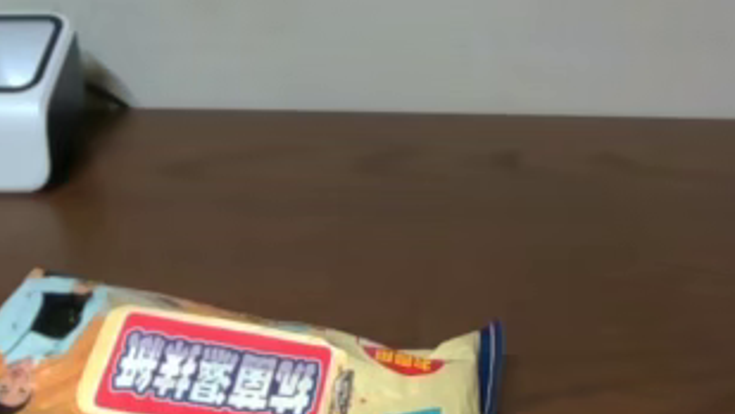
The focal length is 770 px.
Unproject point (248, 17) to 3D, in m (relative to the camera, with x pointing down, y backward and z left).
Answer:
(-0.139, -0.566, 0.089)

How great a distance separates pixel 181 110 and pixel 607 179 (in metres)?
0.317

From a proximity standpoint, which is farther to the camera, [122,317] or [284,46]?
[284,46]

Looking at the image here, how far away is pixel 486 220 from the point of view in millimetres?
465

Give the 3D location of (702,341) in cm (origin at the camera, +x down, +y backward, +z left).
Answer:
(6.3, -37.4, -15.5)

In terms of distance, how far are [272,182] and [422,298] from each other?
0.151 meters

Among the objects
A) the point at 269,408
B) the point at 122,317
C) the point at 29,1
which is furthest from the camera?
the point at 29,1

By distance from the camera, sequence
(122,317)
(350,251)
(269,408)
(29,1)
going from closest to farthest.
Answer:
(269,408), (122,317), (350,251), (29,1)

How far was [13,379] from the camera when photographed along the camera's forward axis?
0.272 m

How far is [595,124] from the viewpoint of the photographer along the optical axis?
0.588m

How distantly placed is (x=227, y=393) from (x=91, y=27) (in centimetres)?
39.5

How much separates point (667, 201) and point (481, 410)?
265 mm

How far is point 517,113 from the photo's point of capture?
0.603 metres

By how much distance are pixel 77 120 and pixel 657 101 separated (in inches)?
16.73

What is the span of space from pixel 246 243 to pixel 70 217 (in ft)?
0.377

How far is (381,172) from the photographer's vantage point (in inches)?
20.24

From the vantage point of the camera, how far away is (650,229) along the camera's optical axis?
1.513 feet

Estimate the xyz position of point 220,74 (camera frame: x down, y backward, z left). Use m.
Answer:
(-0.101, -0.588, 0.114)

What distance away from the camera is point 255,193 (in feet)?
1.604

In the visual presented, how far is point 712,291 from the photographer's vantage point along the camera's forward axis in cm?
40.9

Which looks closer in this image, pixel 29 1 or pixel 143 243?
pixel 143 243

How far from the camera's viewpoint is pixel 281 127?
576 mm
